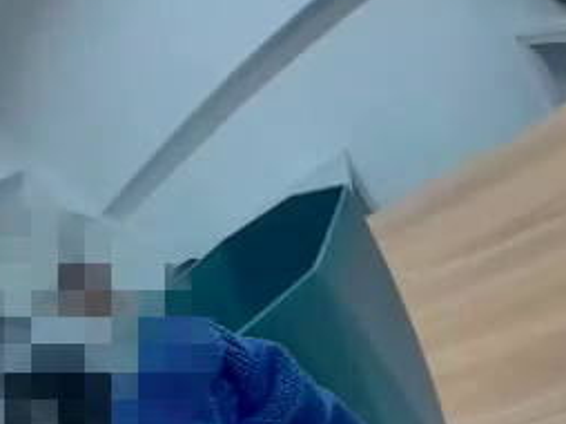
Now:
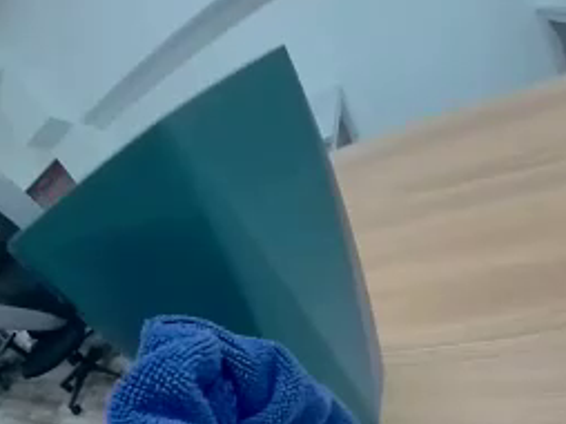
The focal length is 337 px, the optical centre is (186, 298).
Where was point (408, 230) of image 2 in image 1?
[456, 304]
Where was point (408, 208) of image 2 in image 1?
[451, 280]
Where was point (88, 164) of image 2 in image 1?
[111, 255]
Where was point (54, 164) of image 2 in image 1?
[79, 258]
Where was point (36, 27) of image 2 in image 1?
[52, 130]
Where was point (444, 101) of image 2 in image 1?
[447, 149]
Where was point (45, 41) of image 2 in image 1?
[62, 142]
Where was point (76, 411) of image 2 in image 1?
out of view
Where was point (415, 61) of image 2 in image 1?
[412, 116]
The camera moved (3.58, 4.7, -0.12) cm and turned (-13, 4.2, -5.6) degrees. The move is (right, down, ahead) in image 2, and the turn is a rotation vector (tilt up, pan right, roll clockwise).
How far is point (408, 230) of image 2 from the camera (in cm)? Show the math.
In image 1: (456, 304)
Lens distortion: too large to triangulate
Depth by eye: about 42.6 cm
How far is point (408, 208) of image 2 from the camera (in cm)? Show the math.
In image 1: (451, 280)
Lens distortion: too large to triangulate
Depth by eye: about 46.1 cm
